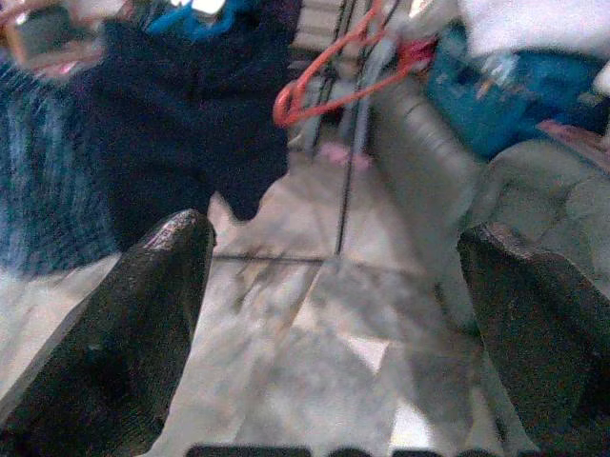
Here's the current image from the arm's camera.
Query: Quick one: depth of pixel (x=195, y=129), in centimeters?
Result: Roughly 50.7 centimeters.
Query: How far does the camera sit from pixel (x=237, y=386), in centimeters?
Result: Roughly 86.8 centimeters.
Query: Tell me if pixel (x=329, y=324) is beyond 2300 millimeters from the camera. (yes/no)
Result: No.
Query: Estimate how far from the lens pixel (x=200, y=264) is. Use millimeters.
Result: Roughly 89 millimeters.
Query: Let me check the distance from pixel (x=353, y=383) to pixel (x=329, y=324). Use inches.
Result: Roughly 6.8 inches.
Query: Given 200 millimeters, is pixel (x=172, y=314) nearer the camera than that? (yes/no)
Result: Yes.
